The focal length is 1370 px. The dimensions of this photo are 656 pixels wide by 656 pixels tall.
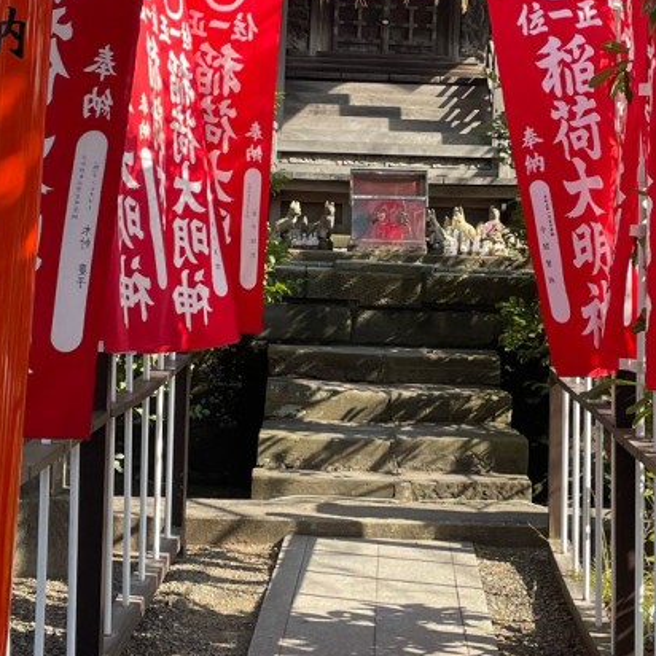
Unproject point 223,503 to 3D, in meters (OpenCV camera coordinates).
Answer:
(-0.63, 1.07, 8.59)

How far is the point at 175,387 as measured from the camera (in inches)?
301

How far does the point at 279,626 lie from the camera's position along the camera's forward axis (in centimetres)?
644

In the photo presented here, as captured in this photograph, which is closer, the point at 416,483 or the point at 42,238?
the point at 42,238

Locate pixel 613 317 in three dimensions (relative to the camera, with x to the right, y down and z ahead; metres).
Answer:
(1.01, -0.04, 4.81)

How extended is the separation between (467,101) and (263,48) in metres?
8.70

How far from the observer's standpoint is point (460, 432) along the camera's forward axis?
920cm

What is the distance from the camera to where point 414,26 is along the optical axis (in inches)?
592

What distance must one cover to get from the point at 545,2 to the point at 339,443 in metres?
4.45

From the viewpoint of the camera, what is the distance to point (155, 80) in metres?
5.49

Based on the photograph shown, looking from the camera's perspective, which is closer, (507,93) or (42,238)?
(42,238)

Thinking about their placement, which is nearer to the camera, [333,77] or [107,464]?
[107,464]

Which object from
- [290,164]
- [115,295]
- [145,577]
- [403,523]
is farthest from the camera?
[290,164]

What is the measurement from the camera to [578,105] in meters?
5.00

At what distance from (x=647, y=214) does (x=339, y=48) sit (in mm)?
10947

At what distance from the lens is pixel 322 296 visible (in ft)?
34.3

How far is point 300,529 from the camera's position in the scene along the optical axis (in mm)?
8230

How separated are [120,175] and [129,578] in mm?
3237

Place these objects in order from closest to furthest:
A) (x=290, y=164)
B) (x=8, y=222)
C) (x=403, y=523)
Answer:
(x=8, y=222) → (x=403, y=523) → (x=290, y=164)

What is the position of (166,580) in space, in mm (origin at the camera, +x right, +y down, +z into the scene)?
(-836, 1309, 7339)

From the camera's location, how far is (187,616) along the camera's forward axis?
675 cm

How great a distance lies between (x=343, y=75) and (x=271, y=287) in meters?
6.68

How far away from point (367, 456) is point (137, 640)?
2957mm
